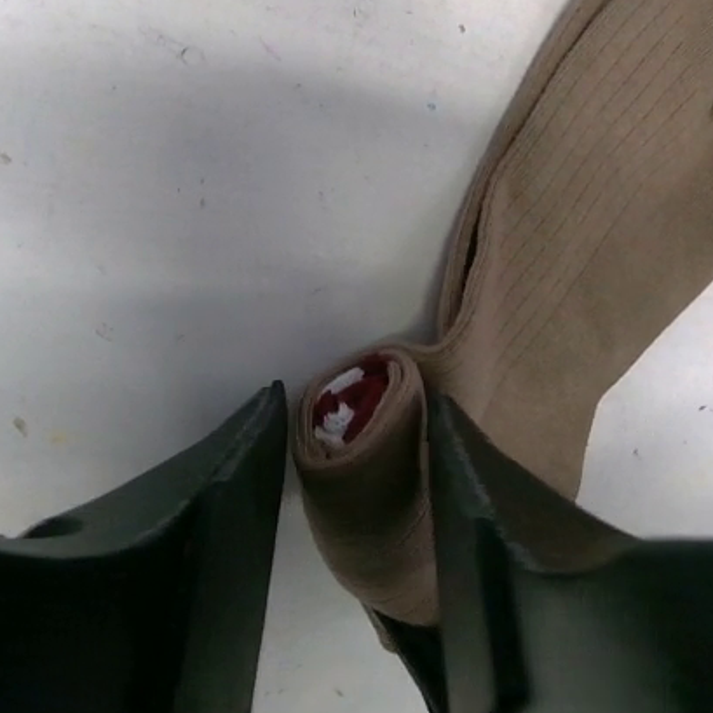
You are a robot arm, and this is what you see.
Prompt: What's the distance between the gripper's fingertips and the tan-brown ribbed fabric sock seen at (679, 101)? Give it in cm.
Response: 11.2 centimeters.

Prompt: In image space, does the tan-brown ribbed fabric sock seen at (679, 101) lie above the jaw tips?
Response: Yes.

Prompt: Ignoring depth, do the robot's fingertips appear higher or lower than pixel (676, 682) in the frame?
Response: Higher.

